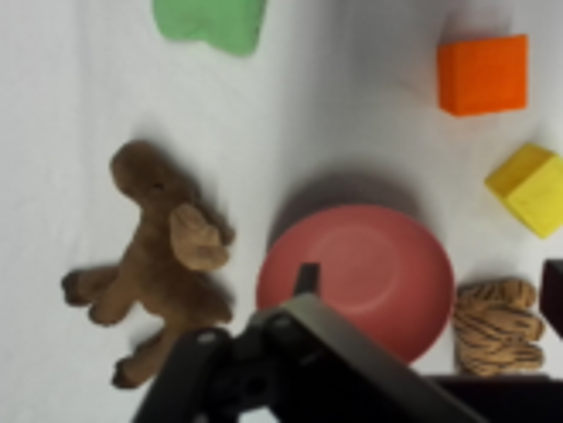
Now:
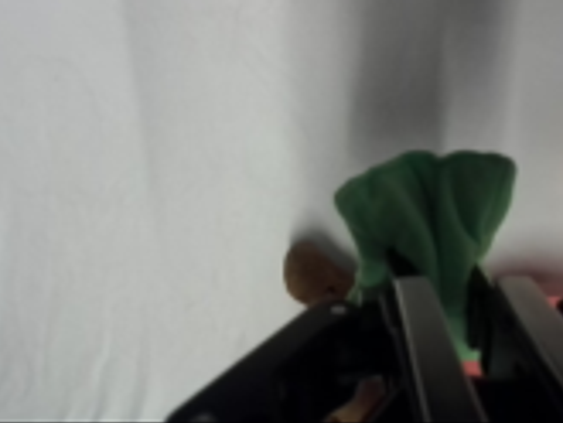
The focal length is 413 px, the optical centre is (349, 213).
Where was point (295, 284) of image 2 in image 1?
[120, 174]
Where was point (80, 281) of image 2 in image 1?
out of view
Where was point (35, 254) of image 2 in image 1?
out of view
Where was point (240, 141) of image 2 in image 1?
[81, 33]
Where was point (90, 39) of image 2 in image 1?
out of view
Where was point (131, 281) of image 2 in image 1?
out of view
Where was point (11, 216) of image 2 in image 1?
out of view
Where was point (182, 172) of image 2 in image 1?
[15, 58]
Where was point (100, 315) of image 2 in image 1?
out of view
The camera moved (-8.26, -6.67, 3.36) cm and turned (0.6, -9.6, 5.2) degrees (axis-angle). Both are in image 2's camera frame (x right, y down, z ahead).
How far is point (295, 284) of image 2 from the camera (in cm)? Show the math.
Match in image 1: (120, 174)
Lens distortion: small
Corrected for the turn = (120, 174) rotated by (-0.6, 9.6, -5.2) degrees = (201, 197)
Parallax in x = 201 - 295 = -94 px
Pixels from centre = 201 - 349 = -148 px
Depth = (focal length * move right - pixels from centre * move ahead) / parallax = (413 * (-8.26) - (-148) * 3.36) / (-94) = (-3411.38 - (-497.28)) / (-94) = -2914.1 / (-94) = 31.0 cm
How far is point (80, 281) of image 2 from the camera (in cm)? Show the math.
Match in image 1: out of view, so can't triangulate
Estimated depth: about 38.7 cm
